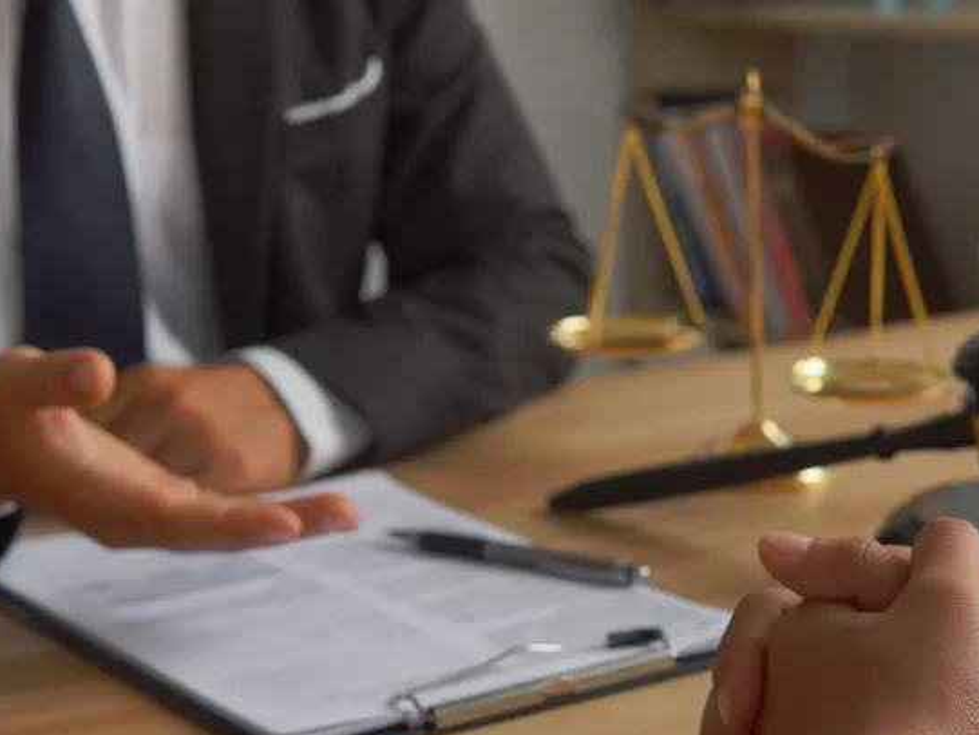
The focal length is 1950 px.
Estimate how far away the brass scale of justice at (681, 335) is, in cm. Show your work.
Edges: (552, 335), (933, 335)
True size across the view ≈ 24.9 cm
Apparent size = 933 - 552 = 381 px
Depth = focal length · true size / apparent size = 1950 · 24.9 / 381 = 127.4 cm
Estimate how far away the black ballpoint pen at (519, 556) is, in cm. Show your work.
Edges: (390, 535), (646, 579)
True size across the view ≈ 13.9 cm
Apparent size = √((646 - 390)² + (579 - 535)²) = 260 px
Depth = focal length · true size / apparent size = 1950 · 13.9 / 260 = 104.2 cm
